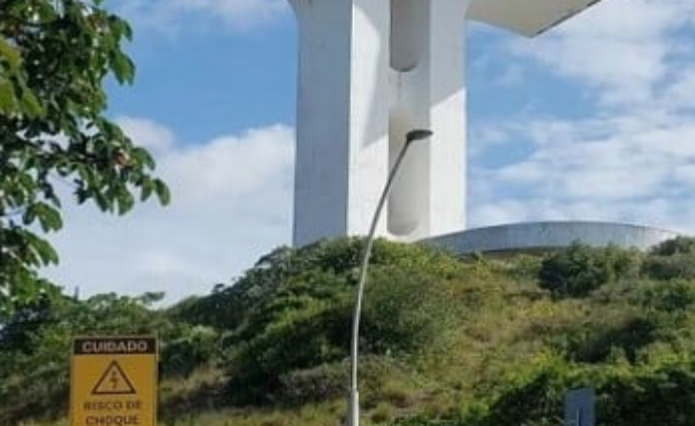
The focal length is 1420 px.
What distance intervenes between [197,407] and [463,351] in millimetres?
8732

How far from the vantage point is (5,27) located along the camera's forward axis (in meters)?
8.75

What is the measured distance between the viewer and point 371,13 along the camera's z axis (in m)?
61.1

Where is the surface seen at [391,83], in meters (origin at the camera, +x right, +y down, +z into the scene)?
(1.92, -5.64, 61.62)

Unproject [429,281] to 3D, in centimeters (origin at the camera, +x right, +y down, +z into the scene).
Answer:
(280, 233, 4839)

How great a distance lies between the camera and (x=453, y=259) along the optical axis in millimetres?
56977

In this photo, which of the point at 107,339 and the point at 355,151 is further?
the point at 355,151

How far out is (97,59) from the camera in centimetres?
898

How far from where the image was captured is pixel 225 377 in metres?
48.2

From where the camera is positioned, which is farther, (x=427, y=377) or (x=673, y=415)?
(x=427, y=377)

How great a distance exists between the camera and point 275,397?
43.7m

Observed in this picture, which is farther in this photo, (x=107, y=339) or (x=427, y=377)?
(x=427, y=377)

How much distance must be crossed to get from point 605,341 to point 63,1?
36879mm

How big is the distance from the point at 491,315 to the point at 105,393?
42017 millimetres

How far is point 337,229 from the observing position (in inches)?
2336

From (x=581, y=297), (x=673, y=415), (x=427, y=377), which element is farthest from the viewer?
(x=581, y=297)

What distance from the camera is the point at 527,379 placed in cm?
2483

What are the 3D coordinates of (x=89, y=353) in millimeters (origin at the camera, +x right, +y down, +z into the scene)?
(-1759, 962, 9952)

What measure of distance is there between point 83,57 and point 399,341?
3785 cm

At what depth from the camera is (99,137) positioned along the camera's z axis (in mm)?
9409

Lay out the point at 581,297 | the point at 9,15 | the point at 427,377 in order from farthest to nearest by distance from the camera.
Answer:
the point at 581,297, the point at 427,377, the point at 9,15

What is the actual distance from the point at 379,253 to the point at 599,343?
1261cm

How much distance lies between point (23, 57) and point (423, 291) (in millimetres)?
39089
